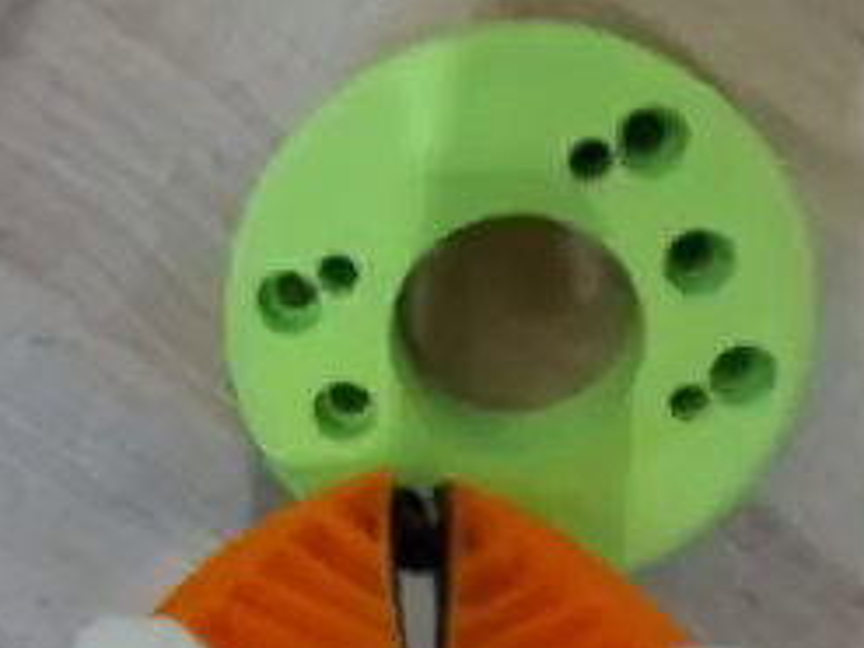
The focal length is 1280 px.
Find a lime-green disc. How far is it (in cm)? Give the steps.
Pixel: (536, 120)
Endpoints: (247, 216), (814, 343)
Size in the image = sqrt((814 - 247)^2 + (343 - 216)^2) = 581 px
Physical size ≈ 8.6 cm
Depth = focal length * physical size / size in the image = 1280 * 8.6 / 581 = 18.9 cm
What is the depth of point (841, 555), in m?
0.225
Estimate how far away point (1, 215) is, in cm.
21.0
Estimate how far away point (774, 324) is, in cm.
19.0
